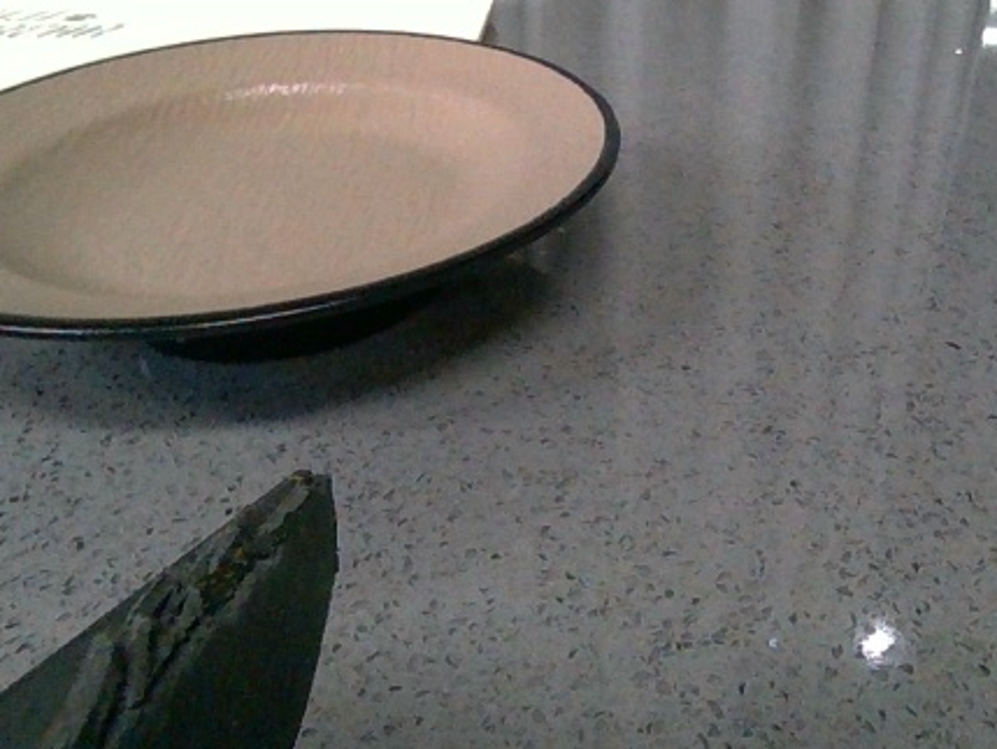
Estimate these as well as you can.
Robot self-check: advance 10 inches in gripper direction; still short of the plate located at 175,194? Return a boolean.
False
Does the end effector need a leftward or rightward shift to align with the plate located at 175,194?
left
